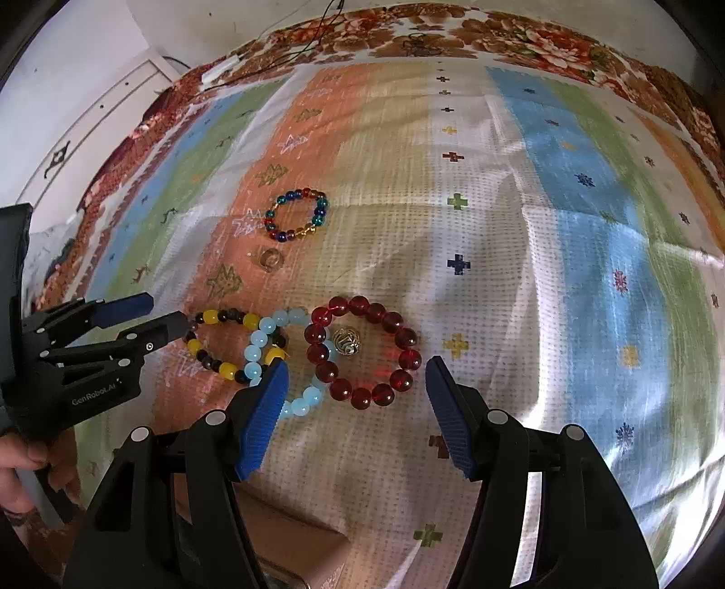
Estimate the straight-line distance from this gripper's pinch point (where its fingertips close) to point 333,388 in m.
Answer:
0.04

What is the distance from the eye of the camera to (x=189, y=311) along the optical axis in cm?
21.4

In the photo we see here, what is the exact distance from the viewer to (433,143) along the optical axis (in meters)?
0.24

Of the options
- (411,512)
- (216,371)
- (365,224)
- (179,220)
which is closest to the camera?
(411,512)

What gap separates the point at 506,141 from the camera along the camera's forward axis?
234 mm

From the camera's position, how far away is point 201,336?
0.662 ft

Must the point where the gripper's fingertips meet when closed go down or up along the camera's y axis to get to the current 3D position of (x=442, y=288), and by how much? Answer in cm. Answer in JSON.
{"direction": "up", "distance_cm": 4.2}

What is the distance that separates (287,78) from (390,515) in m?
0.68

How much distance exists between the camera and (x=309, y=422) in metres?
0.16

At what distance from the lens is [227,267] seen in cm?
23.0

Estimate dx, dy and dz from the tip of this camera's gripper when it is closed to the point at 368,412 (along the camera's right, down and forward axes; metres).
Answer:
(0.003, 0.032, 0.026)

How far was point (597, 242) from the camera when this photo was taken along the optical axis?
160 millimetres

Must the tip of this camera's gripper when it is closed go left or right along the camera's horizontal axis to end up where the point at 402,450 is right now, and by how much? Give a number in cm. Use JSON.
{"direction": "right", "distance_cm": 2.2}

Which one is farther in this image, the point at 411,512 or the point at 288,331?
the point at 288,331

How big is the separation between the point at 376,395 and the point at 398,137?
25.3 cm

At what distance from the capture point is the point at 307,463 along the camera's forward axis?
0.480 ft

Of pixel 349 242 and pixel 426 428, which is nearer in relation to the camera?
pixel 426 428

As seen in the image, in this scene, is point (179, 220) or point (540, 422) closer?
point (540, 422)

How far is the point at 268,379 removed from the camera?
9.9 cm

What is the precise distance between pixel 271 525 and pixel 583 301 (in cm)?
25.5

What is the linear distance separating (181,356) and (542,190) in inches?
13.39

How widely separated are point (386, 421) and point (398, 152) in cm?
23.6

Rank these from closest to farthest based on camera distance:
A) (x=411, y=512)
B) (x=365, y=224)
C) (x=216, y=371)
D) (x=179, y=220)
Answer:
(x=411, y=512), (x=216, y=371), (x=365, y=224), (x=179, y=220)

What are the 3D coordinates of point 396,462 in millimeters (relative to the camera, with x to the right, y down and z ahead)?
(20, 94, 138)

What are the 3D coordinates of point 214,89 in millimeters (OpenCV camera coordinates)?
(-419, -593, 545)

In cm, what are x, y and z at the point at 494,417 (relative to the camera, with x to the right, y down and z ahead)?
(4.1, 3.8, 7.4)

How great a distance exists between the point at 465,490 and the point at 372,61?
636 millimetres
